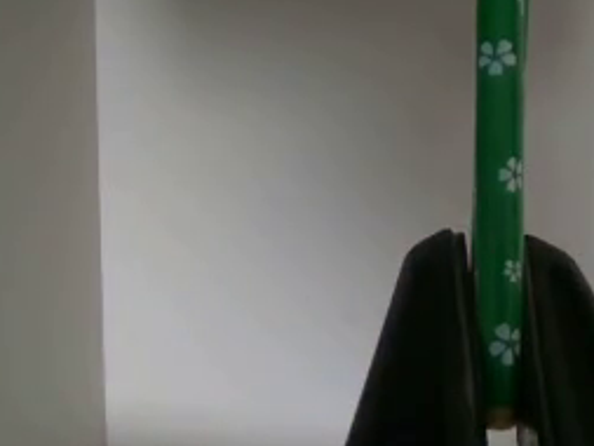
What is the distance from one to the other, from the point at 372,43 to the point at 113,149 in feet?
0.227

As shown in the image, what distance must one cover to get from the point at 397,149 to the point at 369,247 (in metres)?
0.027

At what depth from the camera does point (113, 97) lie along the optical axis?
0.198 metres

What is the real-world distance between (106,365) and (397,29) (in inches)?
4.71

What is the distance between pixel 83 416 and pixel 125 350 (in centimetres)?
2.0

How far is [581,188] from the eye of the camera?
0.185 metres

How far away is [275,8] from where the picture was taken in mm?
185

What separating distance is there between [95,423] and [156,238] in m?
0.056

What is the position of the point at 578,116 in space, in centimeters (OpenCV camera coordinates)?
(6.8, -2.6, 18.0)

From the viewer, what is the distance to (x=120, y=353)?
219 millimetres

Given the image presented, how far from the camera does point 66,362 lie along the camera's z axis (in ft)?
0.655

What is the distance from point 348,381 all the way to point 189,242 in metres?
0.056

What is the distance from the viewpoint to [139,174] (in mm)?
203

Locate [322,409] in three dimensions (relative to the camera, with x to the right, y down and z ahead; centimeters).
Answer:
(0.8, 5.2, 21.5)

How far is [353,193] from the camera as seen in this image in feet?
0.641

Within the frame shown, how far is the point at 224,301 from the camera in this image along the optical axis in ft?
0.689

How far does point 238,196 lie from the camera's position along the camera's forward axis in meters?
0.201

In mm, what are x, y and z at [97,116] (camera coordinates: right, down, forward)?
(-47, -26, 201)
